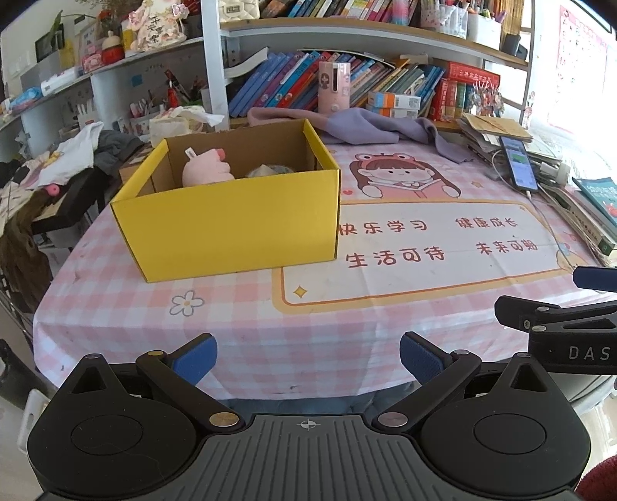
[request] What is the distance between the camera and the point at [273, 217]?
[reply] Roughly 28.9 centimetres.
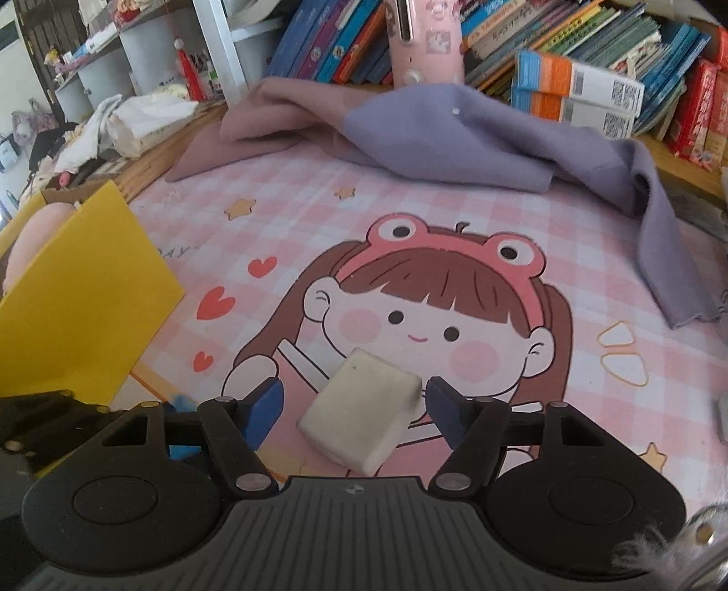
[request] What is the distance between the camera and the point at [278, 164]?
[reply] Roughly 37.6 centimetres.
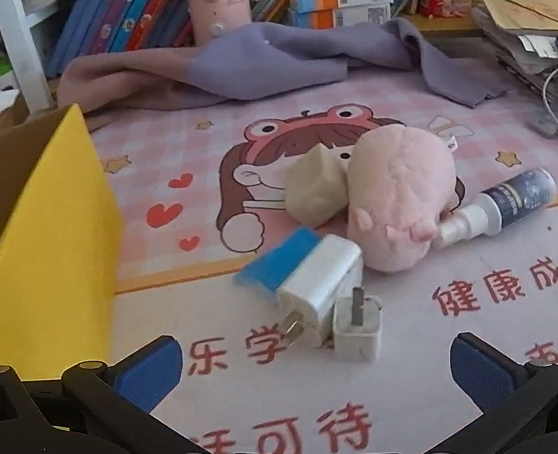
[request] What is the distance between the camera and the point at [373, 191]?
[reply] Roughly 25.1 centimetres.
